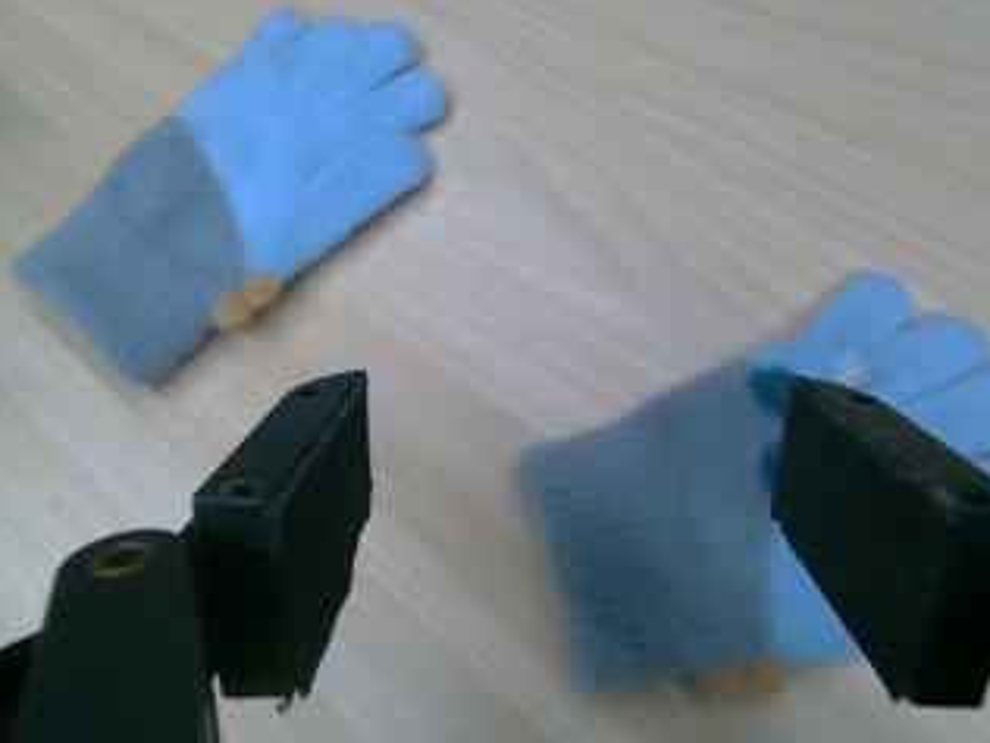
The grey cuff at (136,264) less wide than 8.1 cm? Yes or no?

yes

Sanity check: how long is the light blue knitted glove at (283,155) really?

Around 13.3 cm long.

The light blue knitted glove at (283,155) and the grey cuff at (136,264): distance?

About 5.2 cm, straight-line.

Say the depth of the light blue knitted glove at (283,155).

That's 20.2 cm.

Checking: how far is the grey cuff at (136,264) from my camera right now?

It's 18.5 cm away.

